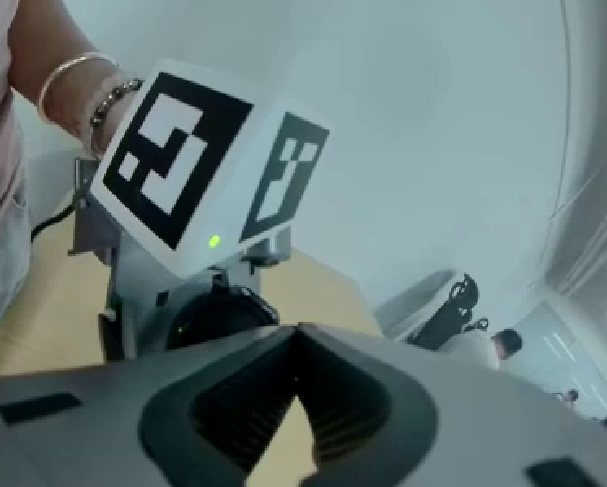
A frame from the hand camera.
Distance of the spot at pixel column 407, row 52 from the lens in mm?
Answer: 469 mm
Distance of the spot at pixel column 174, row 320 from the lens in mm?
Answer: 116 mm
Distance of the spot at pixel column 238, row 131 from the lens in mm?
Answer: 71 mm
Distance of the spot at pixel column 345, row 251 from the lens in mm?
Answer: 967 mm
